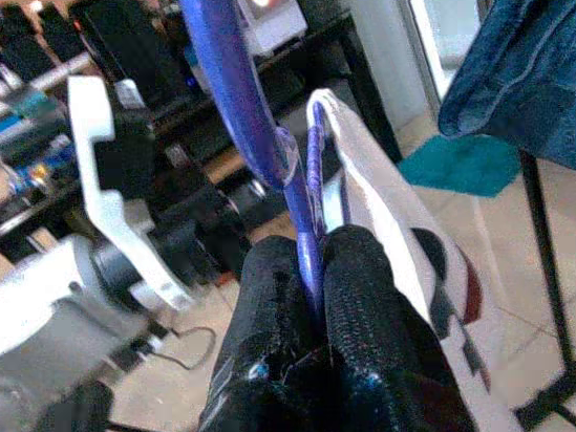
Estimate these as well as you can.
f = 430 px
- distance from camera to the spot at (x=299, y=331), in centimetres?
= 6.7
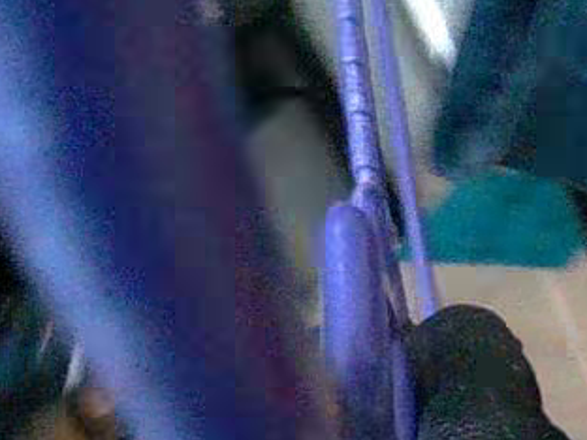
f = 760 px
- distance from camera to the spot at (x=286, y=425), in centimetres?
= 6.1
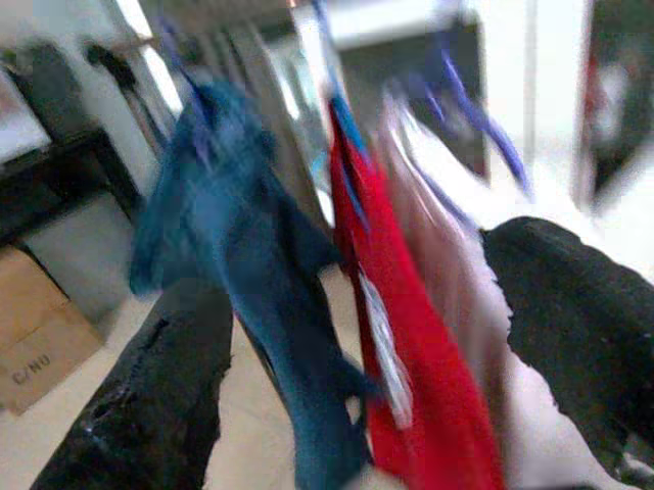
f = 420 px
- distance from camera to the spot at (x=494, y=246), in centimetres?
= 9.9
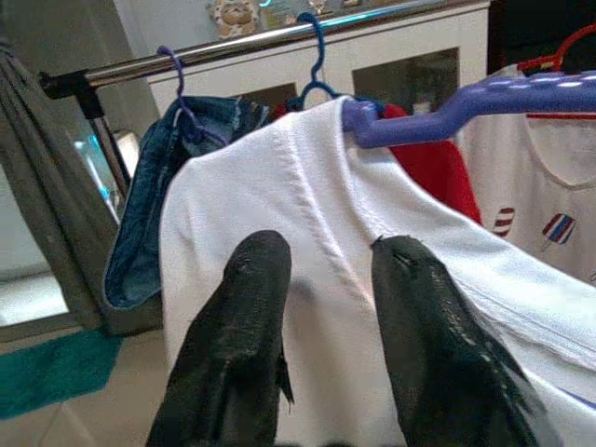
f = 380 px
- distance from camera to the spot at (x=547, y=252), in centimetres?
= 49.6
